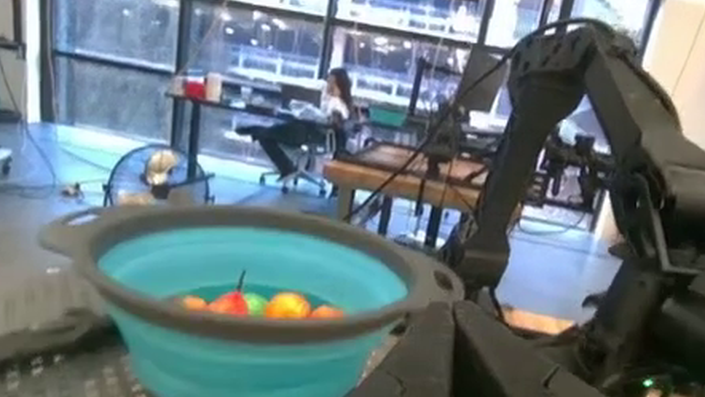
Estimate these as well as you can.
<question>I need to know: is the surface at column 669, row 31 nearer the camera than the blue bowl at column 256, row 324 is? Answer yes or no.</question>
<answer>no</answer>
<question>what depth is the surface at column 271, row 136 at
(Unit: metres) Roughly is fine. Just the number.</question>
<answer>3.78</answer>
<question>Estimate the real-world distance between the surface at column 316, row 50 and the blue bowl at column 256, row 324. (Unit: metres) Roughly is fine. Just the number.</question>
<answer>4.30</answer>
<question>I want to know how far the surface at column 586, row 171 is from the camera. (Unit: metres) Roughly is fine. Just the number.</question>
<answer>1.90</answer>
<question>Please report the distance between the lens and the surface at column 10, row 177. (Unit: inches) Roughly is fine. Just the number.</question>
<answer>153</answer>
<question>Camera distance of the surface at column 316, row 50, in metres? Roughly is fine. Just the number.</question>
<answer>4.34</answer>
